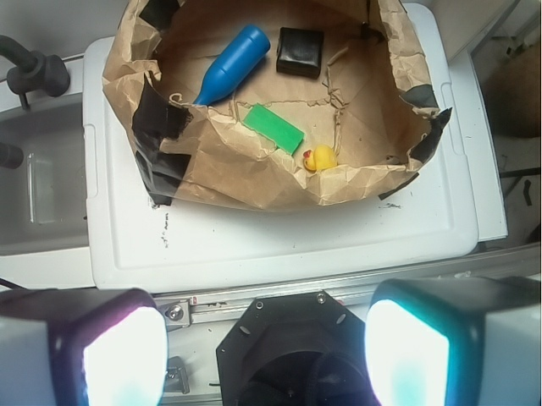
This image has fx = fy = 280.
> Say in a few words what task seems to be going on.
Picking items from a paper bag
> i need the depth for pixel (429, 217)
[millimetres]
289 millimetres
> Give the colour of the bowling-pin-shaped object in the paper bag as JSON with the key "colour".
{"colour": "blue"}
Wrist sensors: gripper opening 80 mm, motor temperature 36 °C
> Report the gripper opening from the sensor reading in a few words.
80 mm
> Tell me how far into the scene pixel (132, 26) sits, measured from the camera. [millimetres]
193 millimetres
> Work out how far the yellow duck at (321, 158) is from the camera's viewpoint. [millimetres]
274 millimetres
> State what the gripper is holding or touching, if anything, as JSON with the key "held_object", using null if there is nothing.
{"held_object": null}
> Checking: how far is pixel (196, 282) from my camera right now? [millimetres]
287 millimetres
